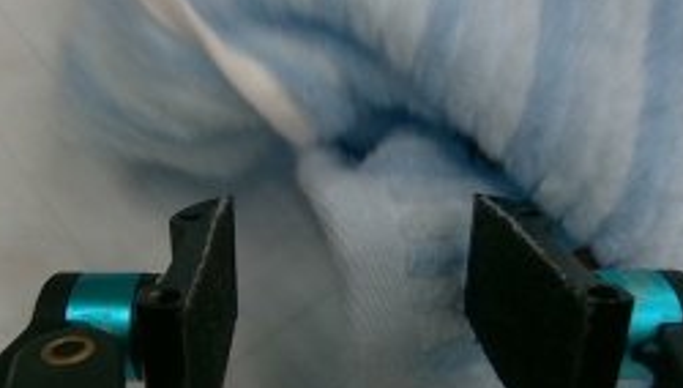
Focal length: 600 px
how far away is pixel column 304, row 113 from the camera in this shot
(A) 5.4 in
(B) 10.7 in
A
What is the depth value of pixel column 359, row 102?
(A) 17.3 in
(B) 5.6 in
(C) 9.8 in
B
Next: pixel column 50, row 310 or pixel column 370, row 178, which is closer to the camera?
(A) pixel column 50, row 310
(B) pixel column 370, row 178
A
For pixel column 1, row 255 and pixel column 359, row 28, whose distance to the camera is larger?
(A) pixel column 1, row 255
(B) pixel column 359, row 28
A
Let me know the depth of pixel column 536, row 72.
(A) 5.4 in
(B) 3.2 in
A
